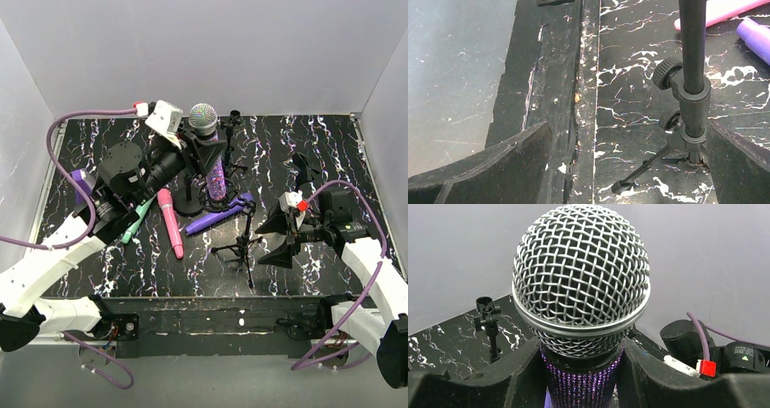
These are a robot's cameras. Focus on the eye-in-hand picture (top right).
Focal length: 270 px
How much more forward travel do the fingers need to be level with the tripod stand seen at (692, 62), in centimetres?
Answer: Roughly 1.8 centimetres ahead of the tips.
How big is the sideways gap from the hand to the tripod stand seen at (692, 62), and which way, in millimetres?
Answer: Close to 33 millimetres to the right.
